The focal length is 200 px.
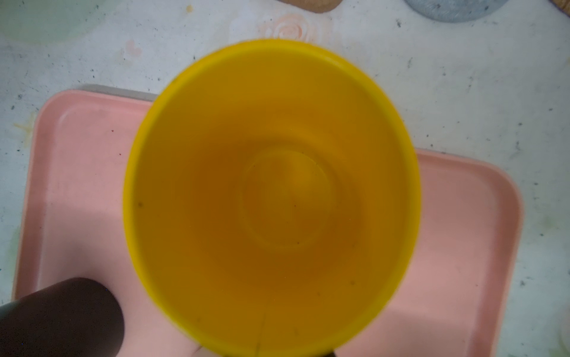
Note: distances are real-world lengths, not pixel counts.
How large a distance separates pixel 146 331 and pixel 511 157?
1.065 feet

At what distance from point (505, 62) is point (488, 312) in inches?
6.93

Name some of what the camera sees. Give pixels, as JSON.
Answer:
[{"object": "yellow cup", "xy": [271, 198]}]

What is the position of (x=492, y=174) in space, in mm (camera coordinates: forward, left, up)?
(144, -154, 10)

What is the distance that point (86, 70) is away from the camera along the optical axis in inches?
7.02

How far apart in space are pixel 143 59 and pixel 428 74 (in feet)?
0.777

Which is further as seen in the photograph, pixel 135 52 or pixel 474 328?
pixel 135 52

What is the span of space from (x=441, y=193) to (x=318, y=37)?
150 mm

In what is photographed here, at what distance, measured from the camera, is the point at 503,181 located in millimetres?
142

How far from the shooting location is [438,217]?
0.154 metres

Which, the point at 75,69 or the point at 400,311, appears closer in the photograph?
the point at 400,311

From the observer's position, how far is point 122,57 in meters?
0.176

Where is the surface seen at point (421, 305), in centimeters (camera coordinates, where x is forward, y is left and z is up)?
(15.6, -11.1, -8.5)

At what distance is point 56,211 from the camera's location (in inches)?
7.02

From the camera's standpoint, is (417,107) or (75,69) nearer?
(417,107)

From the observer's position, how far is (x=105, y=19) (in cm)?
17.6

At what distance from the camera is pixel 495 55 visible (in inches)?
5.99

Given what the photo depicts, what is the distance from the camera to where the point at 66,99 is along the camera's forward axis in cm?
16.9
